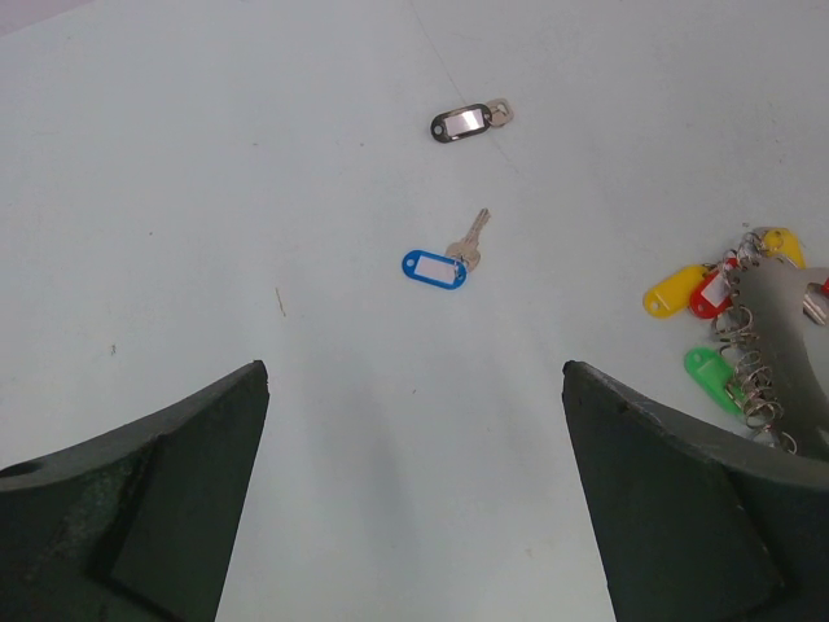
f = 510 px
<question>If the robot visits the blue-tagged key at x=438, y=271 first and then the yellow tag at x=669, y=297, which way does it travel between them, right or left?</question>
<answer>right</answer>
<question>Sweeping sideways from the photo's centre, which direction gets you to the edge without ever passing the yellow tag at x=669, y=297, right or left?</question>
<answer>left</answer>
